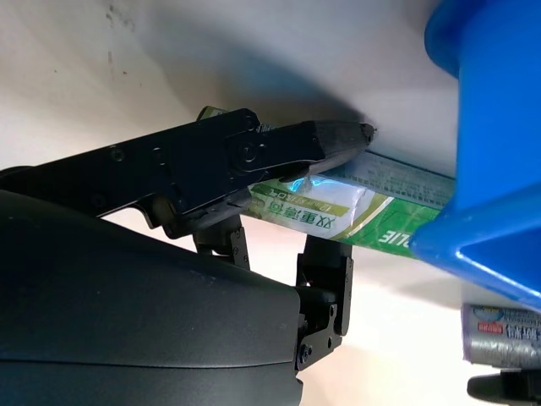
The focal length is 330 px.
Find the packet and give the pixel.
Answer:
[337,211]

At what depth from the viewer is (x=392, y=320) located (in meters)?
0.33

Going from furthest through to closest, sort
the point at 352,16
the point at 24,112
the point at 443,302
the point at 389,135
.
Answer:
the point at 443,302 → the point at 24,112 → the point at 389,135 → the point at 352,16

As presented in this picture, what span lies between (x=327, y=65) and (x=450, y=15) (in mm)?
38

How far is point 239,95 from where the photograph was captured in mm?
129

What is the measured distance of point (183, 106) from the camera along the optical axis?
5.59 inches

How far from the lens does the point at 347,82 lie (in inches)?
4.46

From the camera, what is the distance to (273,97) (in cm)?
12.6

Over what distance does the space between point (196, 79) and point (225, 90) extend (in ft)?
0.04

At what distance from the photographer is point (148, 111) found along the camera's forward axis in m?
0.15

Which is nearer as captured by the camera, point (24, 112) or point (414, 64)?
point (414, 64)

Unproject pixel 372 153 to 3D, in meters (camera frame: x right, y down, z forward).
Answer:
(0.037, -0.020, 0.131)

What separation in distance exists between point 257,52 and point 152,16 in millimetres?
36

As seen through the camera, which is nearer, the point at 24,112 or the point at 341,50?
the point at 341,50

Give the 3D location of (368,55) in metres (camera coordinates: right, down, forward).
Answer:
(0.028, -0.046, 0.103)

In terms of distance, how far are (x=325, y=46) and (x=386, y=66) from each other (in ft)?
0.07

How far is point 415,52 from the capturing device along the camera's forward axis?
0.321 feet

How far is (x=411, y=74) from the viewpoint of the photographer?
0.10 metres
